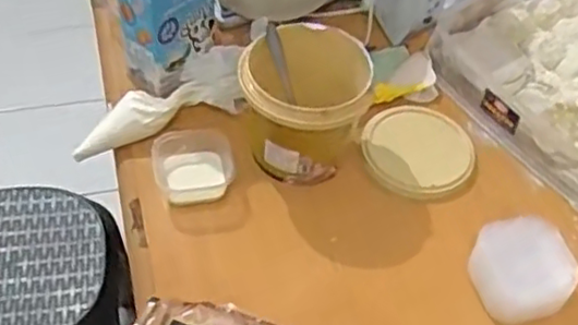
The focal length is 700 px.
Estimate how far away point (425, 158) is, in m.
0.77
